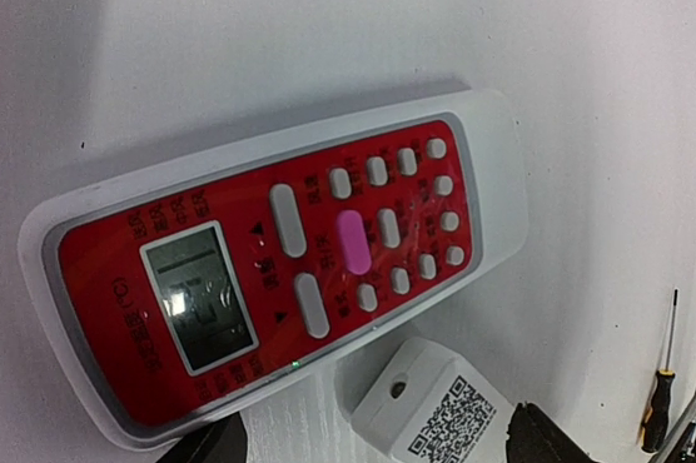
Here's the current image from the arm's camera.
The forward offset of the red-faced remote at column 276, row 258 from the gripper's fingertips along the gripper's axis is 0.9cm.
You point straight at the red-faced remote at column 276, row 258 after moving 1.9cm left and 4.4cm up.
